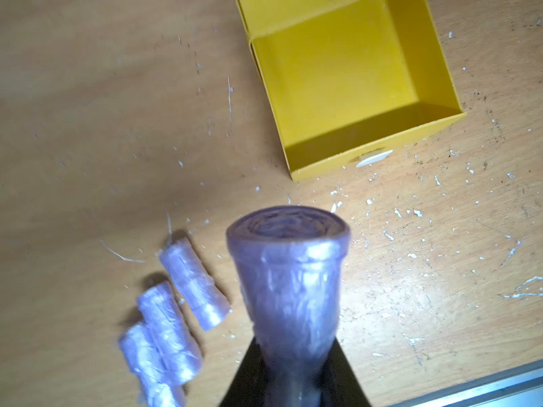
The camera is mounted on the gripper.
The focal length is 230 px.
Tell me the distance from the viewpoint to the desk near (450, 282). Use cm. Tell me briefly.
26.0 centimetres or so.
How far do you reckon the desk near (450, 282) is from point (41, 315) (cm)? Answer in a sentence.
I'd say 52.2 centimetres.
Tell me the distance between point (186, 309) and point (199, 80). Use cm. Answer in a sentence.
They're about 27.9 centimetres apart.
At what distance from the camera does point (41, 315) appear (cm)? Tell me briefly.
Approximately 32.2 centimetres.
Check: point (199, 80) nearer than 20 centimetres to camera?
No
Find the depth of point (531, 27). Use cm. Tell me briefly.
Depth: 26.1 centimetres.
